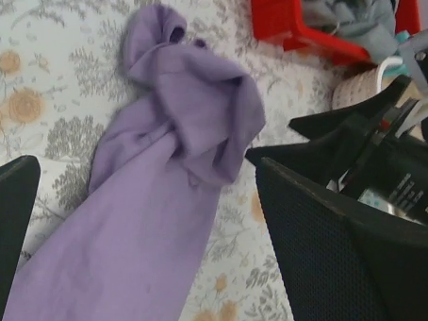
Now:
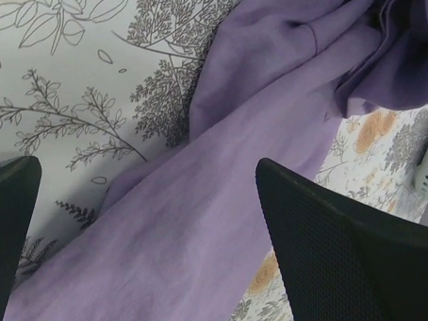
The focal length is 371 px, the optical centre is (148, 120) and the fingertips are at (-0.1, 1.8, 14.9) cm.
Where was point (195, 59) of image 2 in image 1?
[88, 163]
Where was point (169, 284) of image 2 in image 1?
[87, 291]
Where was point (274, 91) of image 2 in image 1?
[128, 166]
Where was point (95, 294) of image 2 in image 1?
[39, 303]
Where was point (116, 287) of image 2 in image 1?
[52, 295]
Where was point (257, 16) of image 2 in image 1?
[116, 135]
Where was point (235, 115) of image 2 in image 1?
[107, 182]
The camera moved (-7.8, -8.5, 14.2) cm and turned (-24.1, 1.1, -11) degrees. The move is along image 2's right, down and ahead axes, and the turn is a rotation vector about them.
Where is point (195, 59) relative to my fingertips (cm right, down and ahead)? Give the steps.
In image 1: (88, 163)
Lens distortion: small
Corrected for the turn = (88, 163) rotated by (24.1, -1.1, 11) degrees = (86, -10)
Parallax in x = 86 - 195 = -109 px
Pixels from centre = 86 - 148 = -62 px
Depth = (focal length * move right - pixels from centre * move ahead) / parallax = (371 * (-7.8) - (-62) * 14.2) / (-109) = (-2893.8 - (-880.4)) / (-109) = -2013.4 / (-109) = 18.5 cm
Right of the camera = (x - centre x) * depth / focal length = (195 - 148) * 18.5 / 371 = 2.3 cm
Down from the camera = (y - centre y) * depth / focal length = (59 - 120) * 18.5 / 371 = -3.0 cm
Offset = (right, down, depth) - fingertips = (2.3, -3.0, 18.5) - (-0.1, 1.8, 14.9) = (2.4, -4.8, 3.6) cm
Between the fingers? no
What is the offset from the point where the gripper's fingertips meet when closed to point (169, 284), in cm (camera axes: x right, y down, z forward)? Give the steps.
In image 1: (87, 291)
Lens distortion: small
Corrected for the turn = (87, 291) rotated by (24.1, -1.1, 11) degrees = (71, 112)
Parallax in y = 112 - 284 = -172 px
Pixels from centre = 112 - 120 = -8 px
Depth = (focal length * move down - pixels from centre * move ahead) / parallax = (371 * (-8.5) - (-8) * 14.2) / (-172) = (-3153.5 - (-113.6)) / (-172) = -3039.9 / (-172) = 17.7 cm
Right of the camera = (x - centre x) * depth / focal length = (169 - 148) * 17.7 / 371 = 1.0 cm
Down from the camera = (y - centre y) * depth / focal length = (284 - 120) * 17.7 / 371 = 7.8 cm
Offset = (right, down, depth) - fingertips = (1.0, 7.8, 17.7) - (-0.1, 1.8, 14.9) = (1.1, 6.0, 2.8) cm
Between the fingers? no
